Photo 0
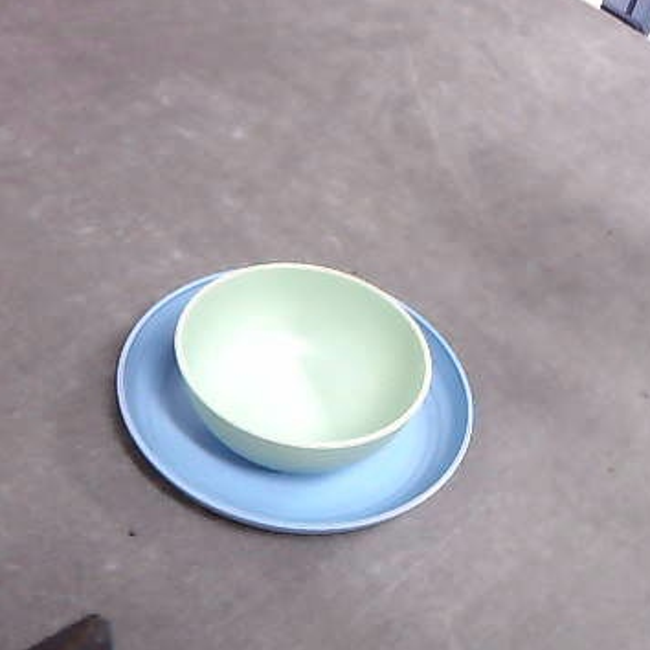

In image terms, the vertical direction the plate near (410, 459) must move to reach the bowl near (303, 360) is up.
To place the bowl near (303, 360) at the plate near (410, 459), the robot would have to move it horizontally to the right in the image.
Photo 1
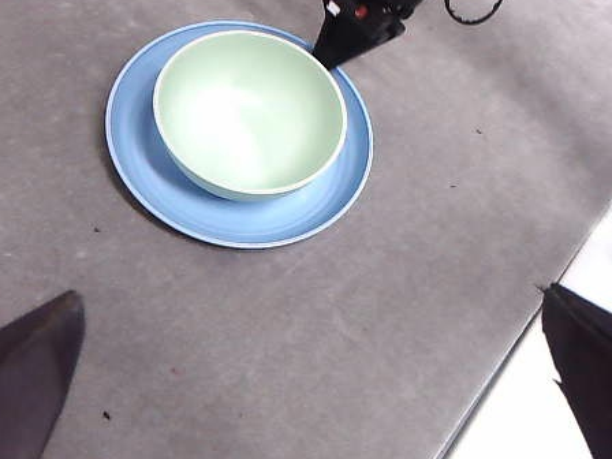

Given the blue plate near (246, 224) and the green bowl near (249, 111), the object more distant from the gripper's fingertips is the green bowl.
